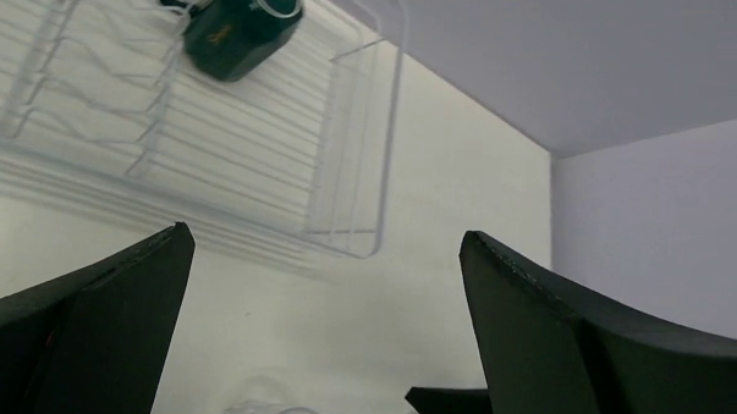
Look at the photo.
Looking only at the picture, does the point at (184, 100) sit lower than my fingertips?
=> No.
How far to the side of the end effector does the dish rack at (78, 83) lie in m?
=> 0.235 m to the left.
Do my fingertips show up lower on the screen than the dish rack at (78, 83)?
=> Yes.
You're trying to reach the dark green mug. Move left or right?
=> Left.
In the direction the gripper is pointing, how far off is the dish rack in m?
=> 0.253 m.
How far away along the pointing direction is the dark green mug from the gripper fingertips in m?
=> 0.283 m.
